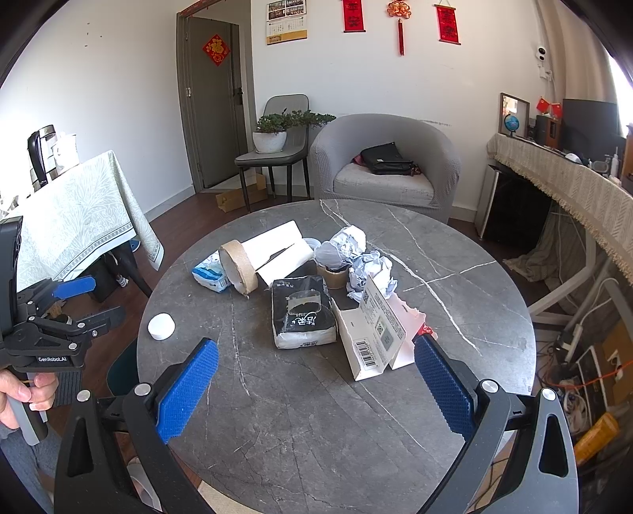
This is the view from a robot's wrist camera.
What's the range from the camera to the tape roll @ <238, 268>? Tell me briefly.
Answer: Its depth is about 23.5 centimetres.
